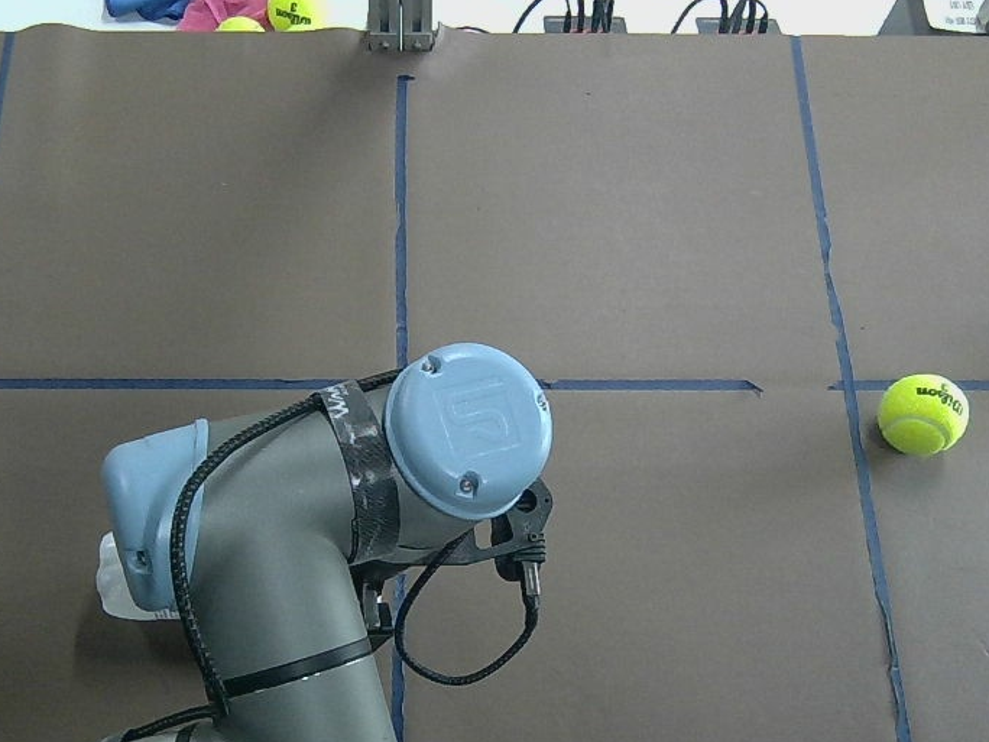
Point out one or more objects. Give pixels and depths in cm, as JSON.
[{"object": "yellow tennis ball", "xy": [924, 415], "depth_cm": 82.5}, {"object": "aluminium frame post", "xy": [399, 18], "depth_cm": 99.0}, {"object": "yellow tennis ball on cloth", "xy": [289, 7], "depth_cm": 111.8}, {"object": "blue cloth", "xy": [164, 2], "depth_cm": 117.3}, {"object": "pink cloth", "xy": [208, 6], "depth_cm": 116.0}]
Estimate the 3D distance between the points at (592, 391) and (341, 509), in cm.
50.4
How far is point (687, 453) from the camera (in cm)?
88.2
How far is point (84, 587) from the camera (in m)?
0.82
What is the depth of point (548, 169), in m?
0.98
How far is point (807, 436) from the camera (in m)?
0.89
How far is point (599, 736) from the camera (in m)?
0.79
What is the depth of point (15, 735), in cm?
78.9
